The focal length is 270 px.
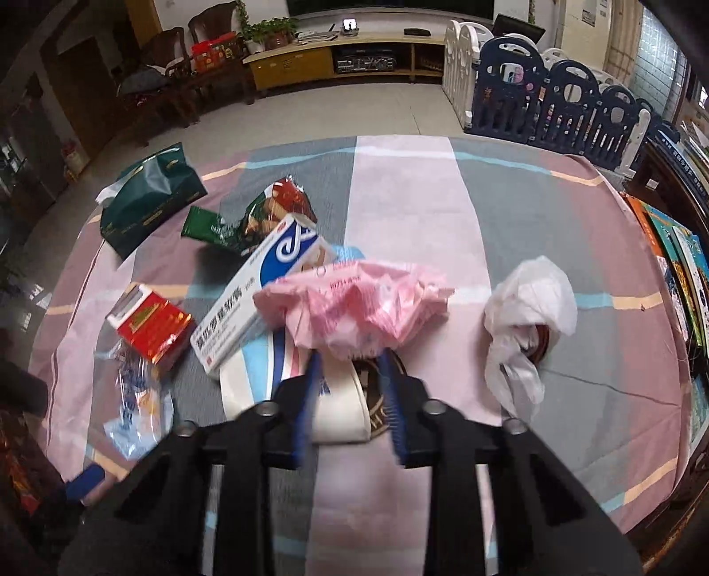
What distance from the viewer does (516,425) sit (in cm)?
6.4

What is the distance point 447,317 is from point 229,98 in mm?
2721

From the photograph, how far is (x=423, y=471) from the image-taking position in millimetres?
147

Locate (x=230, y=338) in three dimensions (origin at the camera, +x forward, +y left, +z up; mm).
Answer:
(179, 86, -36)

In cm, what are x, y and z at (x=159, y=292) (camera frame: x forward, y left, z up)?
(24.4, 20.9, -0.5)

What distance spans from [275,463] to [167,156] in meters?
0.372

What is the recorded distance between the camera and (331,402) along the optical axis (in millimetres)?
152

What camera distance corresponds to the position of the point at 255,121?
149.6 centimetres

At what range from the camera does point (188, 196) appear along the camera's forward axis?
291 millimetres

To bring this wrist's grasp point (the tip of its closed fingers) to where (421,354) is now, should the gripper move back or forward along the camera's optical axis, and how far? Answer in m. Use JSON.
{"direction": "forward", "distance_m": 0.061}

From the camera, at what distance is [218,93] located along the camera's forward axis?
6.073ft

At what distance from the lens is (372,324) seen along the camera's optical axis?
14.0 cm

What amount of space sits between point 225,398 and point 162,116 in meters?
3.077

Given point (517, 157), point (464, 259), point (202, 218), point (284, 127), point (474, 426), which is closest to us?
point (474, 426)

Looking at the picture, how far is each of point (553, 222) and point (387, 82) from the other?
2.048m

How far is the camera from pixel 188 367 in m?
0.200

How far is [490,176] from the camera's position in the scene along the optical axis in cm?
28.2

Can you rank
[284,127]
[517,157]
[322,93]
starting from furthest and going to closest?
[322,93]
[284,127]
[517,157]

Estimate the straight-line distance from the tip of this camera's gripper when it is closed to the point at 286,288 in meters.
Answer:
0.057

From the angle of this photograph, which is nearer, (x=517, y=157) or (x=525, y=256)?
(x=525, y=256)

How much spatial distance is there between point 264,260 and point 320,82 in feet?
7.191

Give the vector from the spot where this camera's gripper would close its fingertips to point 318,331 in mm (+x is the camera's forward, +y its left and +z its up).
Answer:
(16, 18, 13)

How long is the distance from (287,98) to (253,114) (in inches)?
11.66

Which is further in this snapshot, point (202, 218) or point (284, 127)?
point (284, 127)

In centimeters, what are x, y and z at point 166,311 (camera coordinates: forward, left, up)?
(20.1, 16.4, -2.1)

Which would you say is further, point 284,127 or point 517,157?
point 284,127

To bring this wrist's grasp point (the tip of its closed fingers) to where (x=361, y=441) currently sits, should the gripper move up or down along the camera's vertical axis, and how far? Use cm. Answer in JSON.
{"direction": "down", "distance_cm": 6.7}
